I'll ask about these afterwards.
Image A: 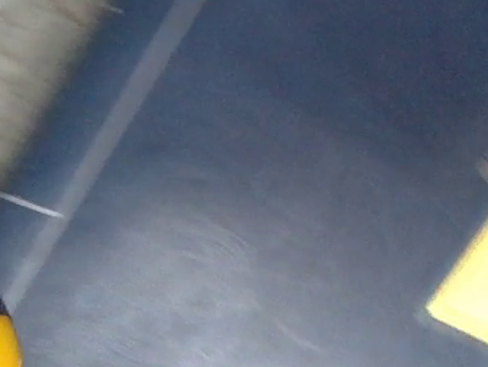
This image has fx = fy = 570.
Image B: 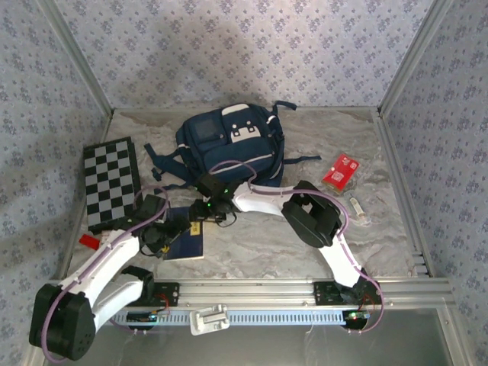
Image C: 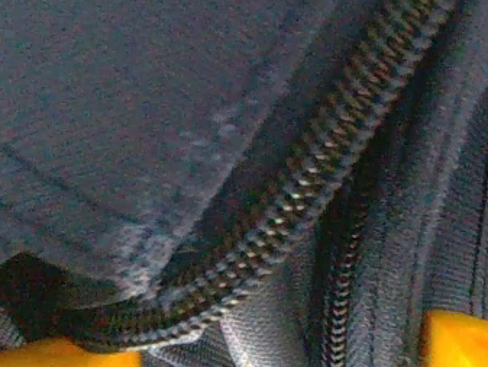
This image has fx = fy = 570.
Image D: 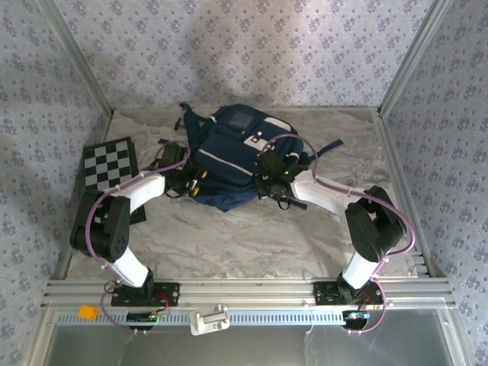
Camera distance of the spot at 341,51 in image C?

The distance between the lens and the spot at 341,51 in image C is 6.7 cm.

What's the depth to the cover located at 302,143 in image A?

The camera sees the cover located at 302,143 in image A at a depth of 10.1 cm.

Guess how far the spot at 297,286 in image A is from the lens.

The camera sees the spot at 297,286 in image A at a depth of 11.4 cm.

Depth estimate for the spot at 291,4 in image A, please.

The estimated depth of the spot at 291,4 in image A from the camera is 9.0 cm.

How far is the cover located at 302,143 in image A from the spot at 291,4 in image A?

The spot at 291,4 in image A lies at a distance from the cover located at 302,143 in image A of about 2.5 cm.

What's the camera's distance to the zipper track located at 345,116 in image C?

From where the picture was taken, the zipper track located at 345,116 in image C is about 6.8 cm away.

